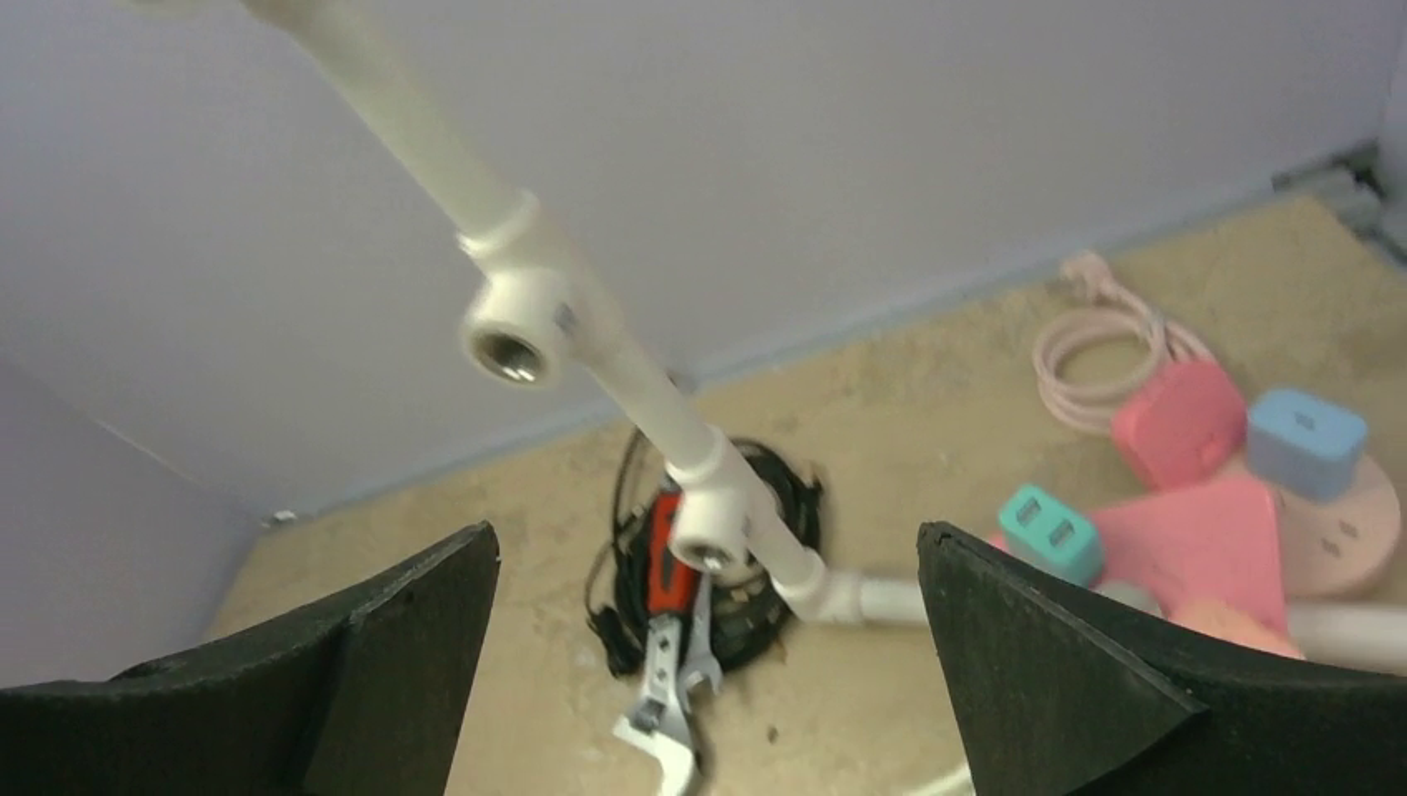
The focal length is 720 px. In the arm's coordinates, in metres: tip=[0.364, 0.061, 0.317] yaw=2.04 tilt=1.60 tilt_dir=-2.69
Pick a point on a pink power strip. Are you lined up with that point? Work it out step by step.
Pink power strip: at (1188, 539)
Where the gripper would land, going straight down: below the picture
Gap right in the picture: about 0.133 m
Gap up in the picture: about 0.127 m
Picture right, in the arm's axes = (cos(yaw), sin(yaw)) = (cos(2.04), sin(2.04)) = (-0.452, 0.892)
Picture up, in the arm's axes = (-sin(yaw), cos(yaw)) = (-0.892, -0.452)
Move = gap right * picture right + gap up * picture up = 0.133 * (-0.452, 0.892) + 0.127 * (-0.892, -0.452) = (-0.173, 0.061) m
Goal = tip + move = (0.364, 0.061) + (-0.173, 0.061) = (0.191, 0.122) m
Length of the move = sqrt((-0.173)^2 + 0.061^2) = 0.183 m
Lined up (within 0.02 m)? 0.183 >= 0.02, so no
